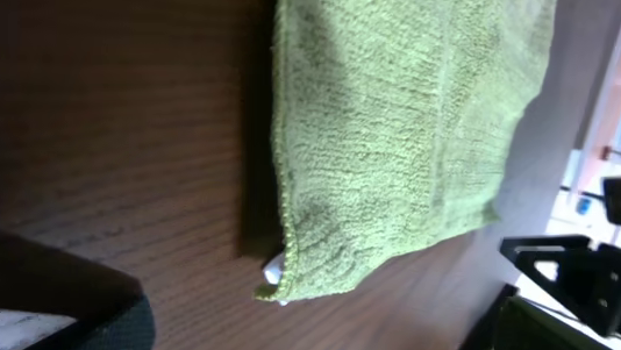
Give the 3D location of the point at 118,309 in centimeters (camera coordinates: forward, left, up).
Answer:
(8.3, 4.2, -3.0)

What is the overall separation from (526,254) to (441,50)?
0.714ft

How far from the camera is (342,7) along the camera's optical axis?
0.122 meters

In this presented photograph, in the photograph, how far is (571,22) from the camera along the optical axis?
1.402ft

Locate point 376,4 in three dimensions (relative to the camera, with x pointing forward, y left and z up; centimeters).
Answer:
(13.3, -2.3, 6.0)

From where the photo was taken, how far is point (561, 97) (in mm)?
518

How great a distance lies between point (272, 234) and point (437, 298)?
0.234 m

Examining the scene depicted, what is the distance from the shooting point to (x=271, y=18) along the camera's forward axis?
10.4cm

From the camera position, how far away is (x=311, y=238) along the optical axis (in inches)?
4.34

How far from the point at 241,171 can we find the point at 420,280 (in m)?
0.198

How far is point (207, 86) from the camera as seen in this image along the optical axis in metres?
0.095

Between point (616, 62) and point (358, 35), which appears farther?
point (616, 62)

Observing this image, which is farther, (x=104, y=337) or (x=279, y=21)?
(x=279, y=21)

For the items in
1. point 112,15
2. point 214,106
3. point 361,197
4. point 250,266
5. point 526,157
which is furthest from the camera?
point 526,157

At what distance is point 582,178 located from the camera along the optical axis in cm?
112.5

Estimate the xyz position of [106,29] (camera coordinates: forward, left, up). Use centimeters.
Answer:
(7.5, 4.0, 2.8)

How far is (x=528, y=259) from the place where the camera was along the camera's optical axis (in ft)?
0.998

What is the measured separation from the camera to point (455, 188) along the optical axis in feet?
0.807

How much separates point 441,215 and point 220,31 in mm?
180

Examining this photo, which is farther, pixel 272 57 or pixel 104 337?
pixel 272 57

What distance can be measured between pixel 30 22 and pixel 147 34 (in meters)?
0.020

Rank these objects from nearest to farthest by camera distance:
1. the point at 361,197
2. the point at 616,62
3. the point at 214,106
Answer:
the point at 214,106 → the point at 361,197 → the point at 616,62

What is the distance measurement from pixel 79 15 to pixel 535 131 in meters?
0.480
